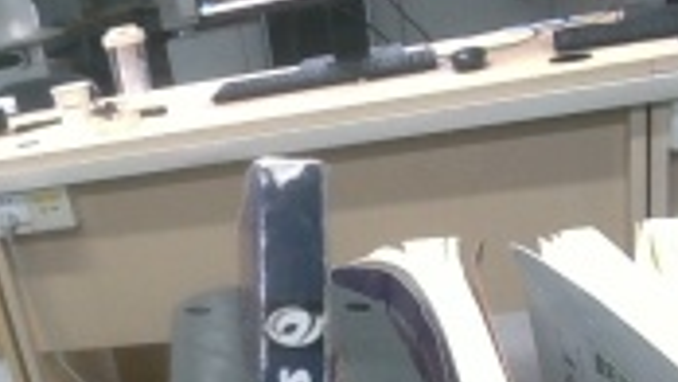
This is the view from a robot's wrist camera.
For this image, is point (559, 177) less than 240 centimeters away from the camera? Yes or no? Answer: yes
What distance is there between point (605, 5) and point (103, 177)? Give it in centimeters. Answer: approximately 109.7 centimeters
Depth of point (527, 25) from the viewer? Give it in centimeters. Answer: approximately 204.4 centimeters
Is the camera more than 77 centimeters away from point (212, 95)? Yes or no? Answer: yes
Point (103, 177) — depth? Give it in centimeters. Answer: approximately 151.0 centimeters
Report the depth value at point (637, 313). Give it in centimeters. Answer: approximately 20.2 centimeters
